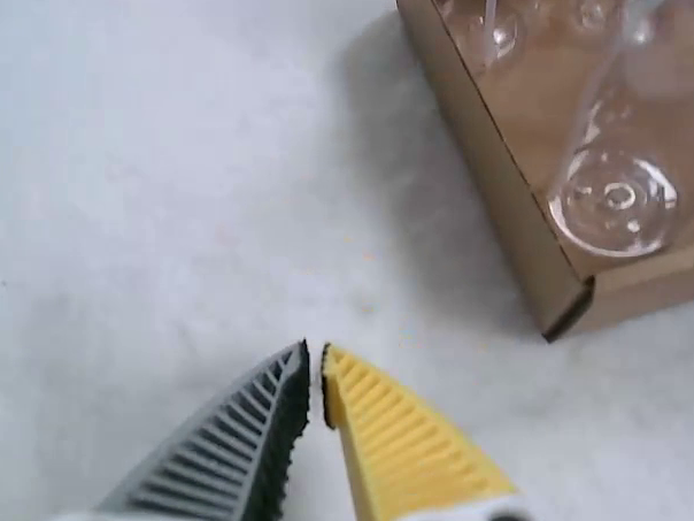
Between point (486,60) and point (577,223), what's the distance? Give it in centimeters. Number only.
7.0
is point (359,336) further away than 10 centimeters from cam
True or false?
true
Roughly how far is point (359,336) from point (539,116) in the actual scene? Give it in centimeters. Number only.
9.8
